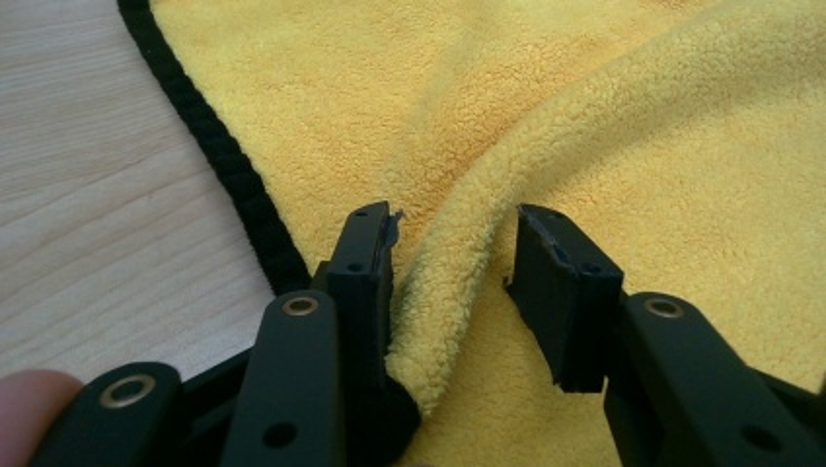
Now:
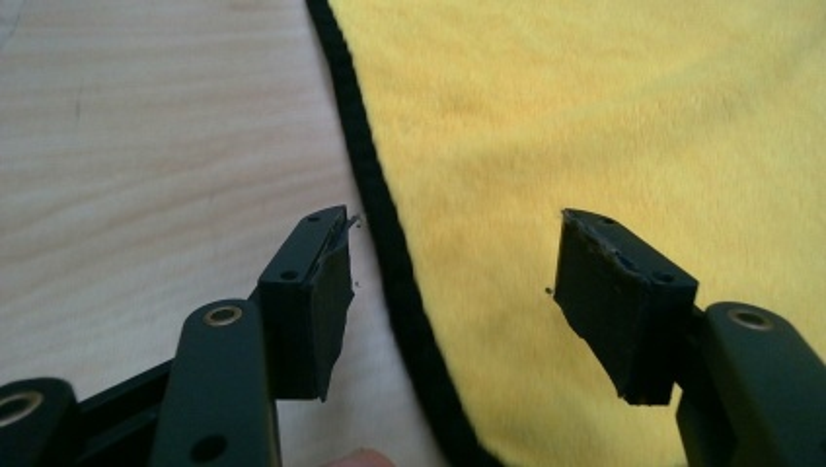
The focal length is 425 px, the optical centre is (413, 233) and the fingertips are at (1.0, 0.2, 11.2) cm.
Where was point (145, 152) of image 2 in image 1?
[73, 158]
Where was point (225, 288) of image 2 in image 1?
[175, 292]
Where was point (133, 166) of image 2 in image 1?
[63, 174]
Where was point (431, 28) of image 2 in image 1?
out of view
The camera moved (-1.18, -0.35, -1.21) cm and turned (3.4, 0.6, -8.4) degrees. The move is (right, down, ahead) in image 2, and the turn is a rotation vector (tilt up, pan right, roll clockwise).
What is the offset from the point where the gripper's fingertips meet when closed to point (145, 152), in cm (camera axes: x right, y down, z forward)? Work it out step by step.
Match in image 1: (73, 158)
Lens distortion: small
With the camera's turn undone = (73, 158) rotated by (-3.4, -0.6, 8.4) degrees = (83, 134)
Parallax in x = 83 - 145 = -62 px
Pixels from centre = 83 - 413 = -330 px
Depth = (focal length * move right - pixels from centre * move ahead) / parallax = (425 * (-1.18) - (-330) * (-1.21)) / (-62) = (-501.5 - 399.3) / (-62) = -900.8 / (-62) = 14.5 cm
Right of the camera ≈ -9.3 cm
Down from the camera ≈ -2.8 cm
From the fingertips = (right, down, depth) - fingertips = (-9.3, -2.8, 14.5) - (1.0, 0.2, 11.2) = (-10.3, -3.0, 3.3) cm
Between the fingers? no
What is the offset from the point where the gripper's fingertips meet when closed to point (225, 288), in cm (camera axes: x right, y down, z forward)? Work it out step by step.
Match in image 1: (175, 292)
Lens distortion: small
With the camera's turn undone = (175, 292) rotated by (-3.4, -0.6, 8.4) degrees = (159, 282)
Parallax in x = 159 - 225 = -66 px
Pixels from centre = 159 - 413 = -254 px
Depth = (focal length * move right - pixels from centre * move ahead) / parallax = (425 * (-1.18) - (-254) * (-1.21)) / (-66) = (-501.5 - 307.34) / (-66) = -808.84 / (-66) = 12.3 cm
Right of the camera = (x - centre x) * depth / focal length = (225 - 413) * 12.3 / 425 = -5.4 cm
Down from the camera = (y - centre y) * depth / focal length = (288 - 233) * 12.3 / 425 = 1.6 cm
From the fingertips = (right, down, depth) - fingertips = (-5.4, 1.6, 12.3) - (1.0, 0.2, 11.2) = (-6.4, 1.4, 1.1) cm
Between the fingers? no
